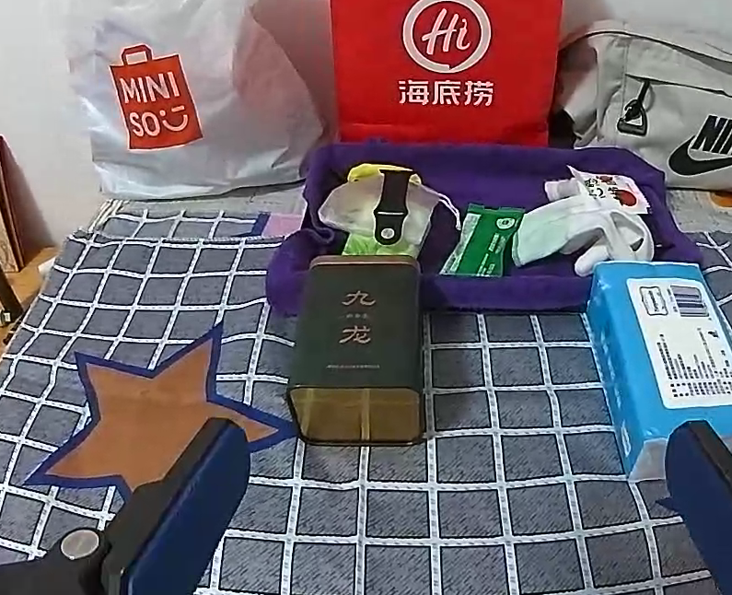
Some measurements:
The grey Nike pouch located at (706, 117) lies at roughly 50.1 centimetres from the camera.
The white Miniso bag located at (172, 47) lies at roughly 43.9 centimetres from the camera.
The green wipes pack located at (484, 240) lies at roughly 48.9 centimetres from the camera.
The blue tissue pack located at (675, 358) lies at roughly 31.9 centimetres from the camera.
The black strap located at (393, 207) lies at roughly 46.0 centimetres from the camera.
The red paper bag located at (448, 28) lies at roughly 49.6 centimetres from the camera.
